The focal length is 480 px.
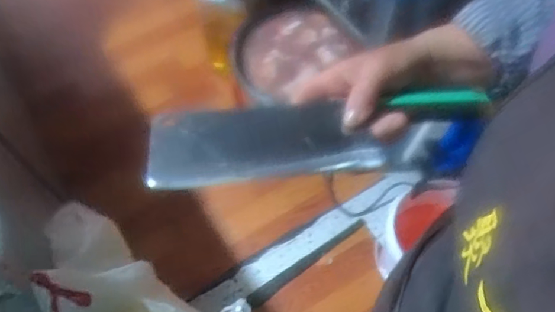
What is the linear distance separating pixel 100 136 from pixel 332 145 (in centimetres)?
87.1

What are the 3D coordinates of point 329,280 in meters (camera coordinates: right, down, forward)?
(0.117, 0.284, 1.077)

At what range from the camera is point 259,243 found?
1.084m

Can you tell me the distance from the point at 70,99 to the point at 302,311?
688 mm

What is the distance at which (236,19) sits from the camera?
1016 mm

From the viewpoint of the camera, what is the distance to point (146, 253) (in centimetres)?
107.0

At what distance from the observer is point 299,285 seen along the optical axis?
42.11 inches

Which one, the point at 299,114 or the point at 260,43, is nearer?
the point at 299,114

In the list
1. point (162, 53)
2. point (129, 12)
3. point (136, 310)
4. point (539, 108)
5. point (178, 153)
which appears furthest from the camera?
point (162, 53)

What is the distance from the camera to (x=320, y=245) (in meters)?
1.101

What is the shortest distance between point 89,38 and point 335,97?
73.1 centimetres

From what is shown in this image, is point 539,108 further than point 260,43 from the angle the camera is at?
No

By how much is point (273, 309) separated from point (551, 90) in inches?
35.05

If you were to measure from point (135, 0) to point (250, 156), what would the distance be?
688 mm

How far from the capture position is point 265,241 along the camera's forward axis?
1.087 m

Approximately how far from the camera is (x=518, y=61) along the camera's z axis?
377mm

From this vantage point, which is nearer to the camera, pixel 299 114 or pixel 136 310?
pixel 299 114

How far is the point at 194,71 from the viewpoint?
1.126 metres

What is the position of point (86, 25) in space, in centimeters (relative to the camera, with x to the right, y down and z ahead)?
(-37.5, -25.6, 93.2)

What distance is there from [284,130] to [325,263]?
76.3cm

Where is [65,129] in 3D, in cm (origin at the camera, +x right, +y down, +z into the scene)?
(-47.2, -5.9, 105.7)

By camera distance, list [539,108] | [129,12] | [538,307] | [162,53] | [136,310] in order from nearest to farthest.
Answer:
[538,307], [539,108], [136,310], [129,12], [162,53]

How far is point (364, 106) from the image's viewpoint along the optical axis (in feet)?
1.231
